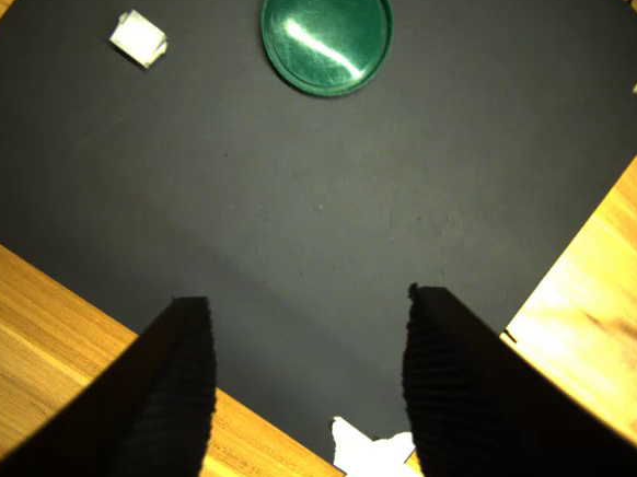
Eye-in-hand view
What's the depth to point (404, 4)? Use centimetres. about 40.1 centimetres
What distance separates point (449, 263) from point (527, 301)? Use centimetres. about 5.7 centimetres
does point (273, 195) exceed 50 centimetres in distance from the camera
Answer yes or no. no
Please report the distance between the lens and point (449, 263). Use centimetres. about 41.2 centimetres
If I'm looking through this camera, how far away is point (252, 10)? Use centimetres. about 39.4 centimetres
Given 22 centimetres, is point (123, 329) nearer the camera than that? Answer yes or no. no
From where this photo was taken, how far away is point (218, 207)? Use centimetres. about 39.9 centimetres
